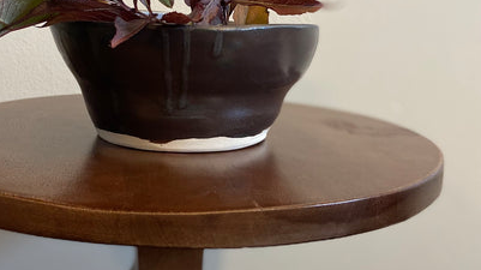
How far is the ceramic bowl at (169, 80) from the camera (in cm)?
55.5
